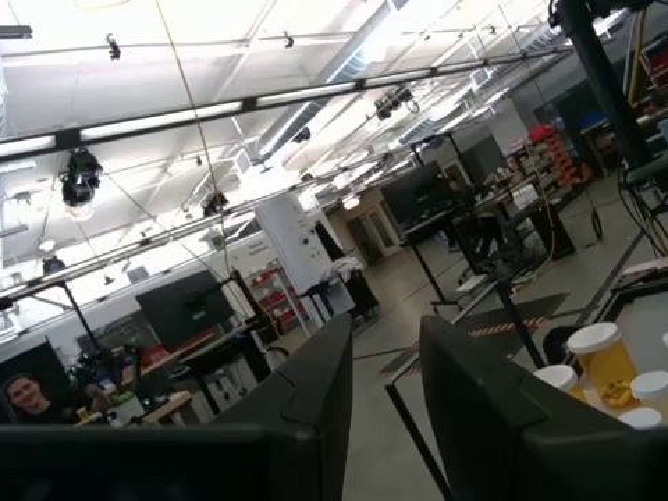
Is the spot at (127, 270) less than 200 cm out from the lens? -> no
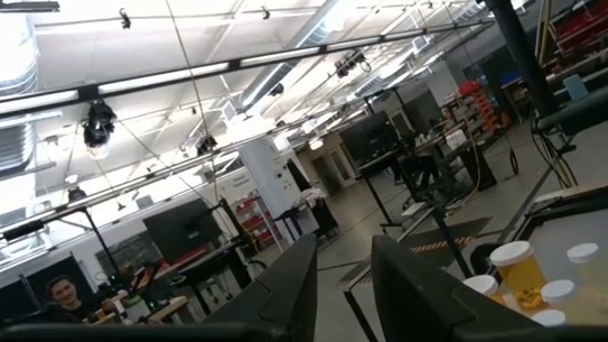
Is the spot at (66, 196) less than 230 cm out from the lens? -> no
